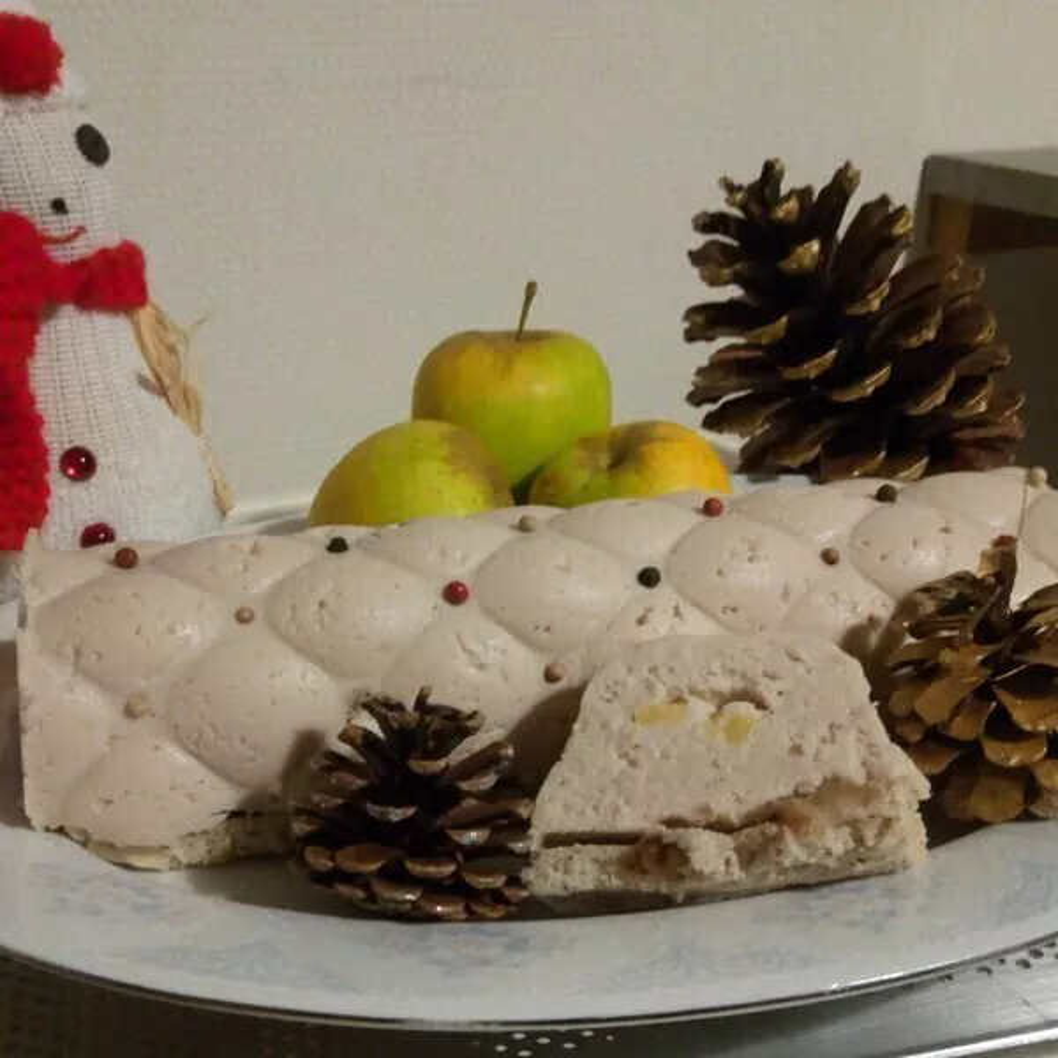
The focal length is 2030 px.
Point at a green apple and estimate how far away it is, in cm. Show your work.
Pixel: (517, 392)
Endpoints: (415, 379), (609, 404)
Size in pixels = sqrt((609 - 415)**2 + (404 - 379)**2) = 196 px
True size ~ 5.7 cm
Distance from the camera = focal length * true size / size in pixels = 2030 * 5.7 / 196 = 59.0 cm
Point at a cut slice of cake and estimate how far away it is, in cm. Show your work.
Pixel: (722, 776)
Endpoints: (535, 815), (898, 748)
Size in pixels = sqrt((898 - 535)**2 + (815 - 748)**2) = 369 px
True size ~ 8.1 cm
Distance from the camera = focal length * true size / size in pixels = 2030 * 8.1 / 369 = 44.6 cm
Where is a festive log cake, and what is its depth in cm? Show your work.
Pixel: (448, 618)
Endpoints: (25, 723), (1055, 498)
Size in pixels = sqrt((1055 - 25)**2 + (723 - 498)**2) = 1054 px
True size ~ 24.8 cm
Distance from the camera = focal length * true size / size in pixels = 2030 * 24.8 / 1054 = 47.8 cm
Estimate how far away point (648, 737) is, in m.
0.457
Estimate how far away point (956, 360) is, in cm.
59.4
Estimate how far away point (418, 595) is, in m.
0.480
